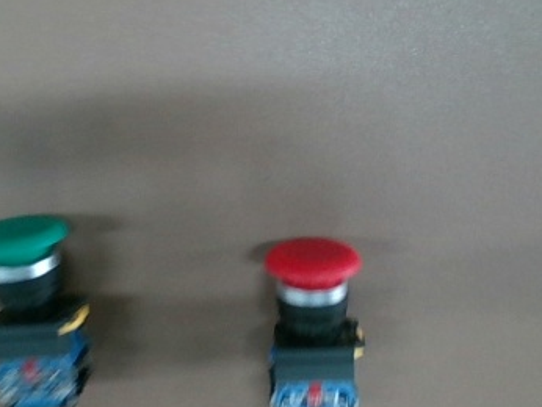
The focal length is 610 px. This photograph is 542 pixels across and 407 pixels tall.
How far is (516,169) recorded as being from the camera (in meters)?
0.265

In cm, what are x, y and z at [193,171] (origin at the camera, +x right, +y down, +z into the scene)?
(-3.4, -1.4, 26.2)

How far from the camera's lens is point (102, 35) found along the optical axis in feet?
0.815

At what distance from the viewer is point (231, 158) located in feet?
0.857

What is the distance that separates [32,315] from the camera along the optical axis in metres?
0.249

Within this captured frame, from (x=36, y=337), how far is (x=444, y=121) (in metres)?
0.193

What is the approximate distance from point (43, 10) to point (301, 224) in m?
0.141

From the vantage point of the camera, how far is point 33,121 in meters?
0.255

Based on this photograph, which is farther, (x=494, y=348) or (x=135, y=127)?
(x=494, y=348)

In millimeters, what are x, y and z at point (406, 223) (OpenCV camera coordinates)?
(59, 9, 269)

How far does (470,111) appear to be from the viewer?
0.259 metres

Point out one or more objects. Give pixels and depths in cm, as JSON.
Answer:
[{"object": "red button", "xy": [312, 334], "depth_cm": 25.1}, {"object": "green button", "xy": [25, 315], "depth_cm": 24.9}]

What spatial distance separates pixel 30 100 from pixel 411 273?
182 millimetres

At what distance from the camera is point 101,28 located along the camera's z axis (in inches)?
9.76

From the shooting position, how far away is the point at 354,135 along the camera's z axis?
0.854 ft

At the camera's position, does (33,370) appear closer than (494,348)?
Yes
